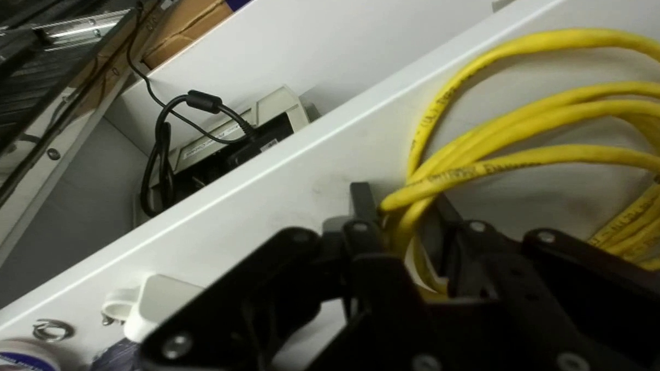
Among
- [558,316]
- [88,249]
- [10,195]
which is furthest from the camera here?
[88,249]

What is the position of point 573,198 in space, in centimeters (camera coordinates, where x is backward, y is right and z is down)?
(-18.9, 11.4, 0.6)

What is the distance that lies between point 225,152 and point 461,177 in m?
0.33

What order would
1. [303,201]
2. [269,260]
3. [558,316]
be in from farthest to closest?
1. [303,201]
2. [269,260]
3. [558,316]

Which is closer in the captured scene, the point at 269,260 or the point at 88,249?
the point at 269,260

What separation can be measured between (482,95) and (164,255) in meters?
0.15

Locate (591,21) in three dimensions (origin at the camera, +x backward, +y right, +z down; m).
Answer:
(-0.150, 0.096, -0.061)

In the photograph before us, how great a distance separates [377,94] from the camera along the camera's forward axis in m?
0.16

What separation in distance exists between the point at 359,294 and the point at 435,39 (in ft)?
1.44

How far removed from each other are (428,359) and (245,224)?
126 millimetres

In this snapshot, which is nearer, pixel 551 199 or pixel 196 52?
pixel 551 199

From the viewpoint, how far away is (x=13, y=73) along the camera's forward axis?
18.12 inches

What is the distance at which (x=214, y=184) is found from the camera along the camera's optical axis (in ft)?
0.60

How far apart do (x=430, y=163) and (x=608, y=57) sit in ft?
0.26

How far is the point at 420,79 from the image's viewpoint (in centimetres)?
15.5

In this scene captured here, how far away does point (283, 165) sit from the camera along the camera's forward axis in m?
0.17

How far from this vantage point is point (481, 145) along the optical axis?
150 mm

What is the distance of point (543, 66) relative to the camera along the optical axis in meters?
0.16

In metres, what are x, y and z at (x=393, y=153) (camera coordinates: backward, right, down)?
(-0.170, 0.027, -0.013)

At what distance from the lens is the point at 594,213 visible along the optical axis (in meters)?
0.19

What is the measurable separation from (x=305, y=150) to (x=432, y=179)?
0.05 metres

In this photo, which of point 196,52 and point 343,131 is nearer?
point 343,131

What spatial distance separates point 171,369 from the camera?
7.3 cm
